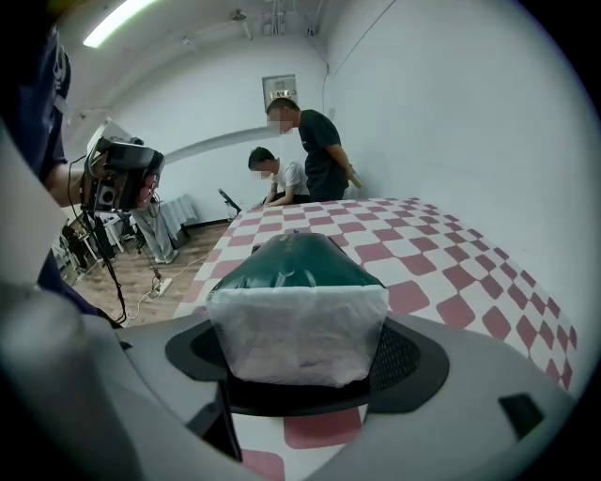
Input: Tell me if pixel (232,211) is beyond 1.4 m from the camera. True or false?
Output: True.
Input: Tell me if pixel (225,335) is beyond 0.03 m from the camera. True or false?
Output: True.
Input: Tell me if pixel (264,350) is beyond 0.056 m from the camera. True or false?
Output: True.
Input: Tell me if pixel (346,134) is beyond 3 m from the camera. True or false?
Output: False.
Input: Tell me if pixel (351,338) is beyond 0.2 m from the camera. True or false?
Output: False.
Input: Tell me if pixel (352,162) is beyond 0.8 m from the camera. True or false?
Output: True.
